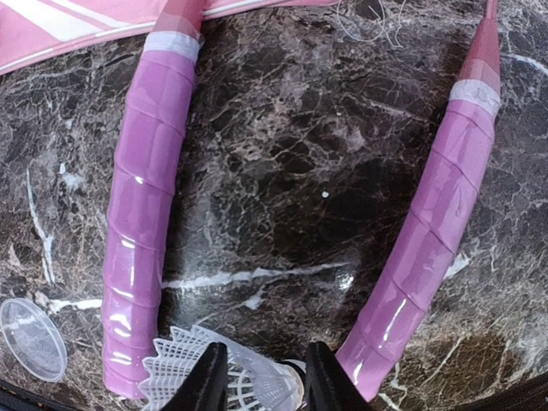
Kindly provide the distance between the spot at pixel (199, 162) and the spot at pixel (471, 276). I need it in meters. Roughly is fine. 0.15m
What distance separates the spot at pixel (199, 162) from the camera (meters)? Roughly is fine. 0.13m
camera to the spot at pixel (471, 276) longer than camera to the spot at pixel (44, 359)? No
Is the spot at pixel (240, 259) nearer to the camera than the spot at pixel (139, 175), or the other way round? The spot at pixel (139, 175)
